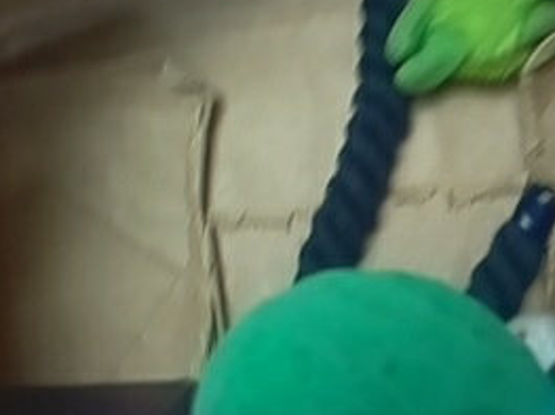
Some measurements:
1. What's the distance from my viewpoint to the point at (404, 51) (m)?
0.206 m
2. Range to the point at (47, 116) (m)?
0.236 m
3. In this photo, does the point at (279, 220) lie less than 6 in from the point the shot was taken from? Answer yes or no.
no
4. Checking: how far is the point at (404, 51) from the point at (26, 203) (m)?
0.132 m
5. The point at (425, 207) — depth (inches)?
8.5 in
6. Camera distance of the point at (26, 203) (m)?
0.236 m
